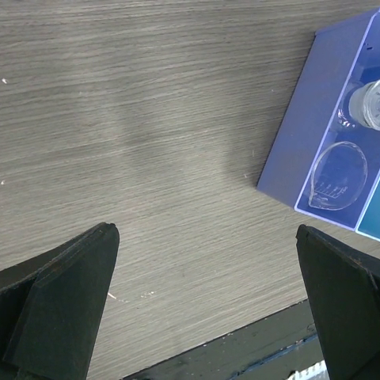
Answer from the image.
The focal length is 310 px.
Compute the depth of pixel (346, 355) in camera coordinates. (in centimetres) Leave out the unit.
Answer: 9.2
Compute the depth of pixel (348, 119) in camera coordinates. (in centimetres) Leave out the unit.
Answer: 25.5
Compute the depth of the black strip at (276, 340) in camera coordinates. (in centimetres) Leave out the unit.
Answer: 37.1
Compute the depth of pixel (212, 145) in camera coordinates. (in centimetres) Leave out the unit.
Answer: 28.7
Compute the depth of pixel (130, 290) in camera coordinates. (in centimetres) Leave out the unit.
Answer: 29.5
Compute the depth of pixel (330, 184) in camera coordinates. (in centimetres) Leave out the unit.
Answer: 28.8
